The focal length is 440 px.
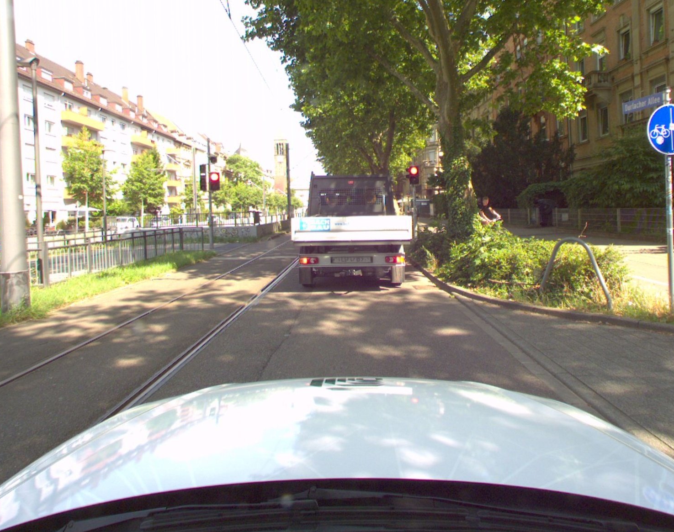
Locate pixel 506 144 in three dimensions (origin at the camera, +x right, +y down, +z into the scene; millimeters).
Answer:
(10000, -7057, 25323)

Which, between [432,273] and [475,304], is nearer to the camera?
[475,304]

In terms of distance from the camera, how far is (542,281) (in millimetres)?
6613

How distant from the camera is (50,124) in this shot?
46453mm

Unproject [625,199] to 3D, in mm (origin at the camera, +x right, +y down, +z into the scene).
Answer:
(9849, -2249, 14849)

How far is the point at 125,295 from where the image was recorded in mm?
8362

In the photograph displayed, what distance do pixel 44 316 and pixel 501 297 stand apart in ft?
22.5

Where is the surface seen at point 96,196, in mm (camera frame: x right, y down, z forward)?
(-21056, -6084, 38570)

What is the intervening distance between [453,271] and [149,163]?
1863 inches

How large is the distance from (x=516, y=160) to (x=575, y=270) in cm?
2096

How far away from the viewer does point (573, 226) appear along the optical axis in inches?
739

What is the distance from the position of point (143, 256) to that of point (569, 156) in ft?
79.8

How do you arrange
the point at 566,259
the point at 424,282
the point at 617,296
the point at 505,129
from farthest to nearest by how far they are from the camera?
the point at 505,129 > the point at 424,282 > the point at 566,259 > the point at 617,296

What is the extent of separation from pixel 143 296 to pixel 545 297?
6.88 meters

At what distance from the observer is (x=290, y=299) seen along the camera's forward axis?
7687 mm

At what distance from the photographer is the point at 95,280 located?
9.53m

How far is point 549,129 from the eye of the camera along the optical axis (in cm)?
3179

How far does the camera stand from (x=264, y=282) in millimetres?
9390

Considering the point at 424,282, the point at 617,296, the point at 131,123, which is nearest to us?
the point at 617,296

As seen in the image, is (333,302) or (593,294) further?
(333,302)

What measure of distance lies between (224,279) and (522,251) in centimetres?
628

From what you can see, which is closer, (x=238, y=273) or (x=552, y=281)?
(x=552, y=281)

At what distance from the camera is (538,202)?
23.8 m
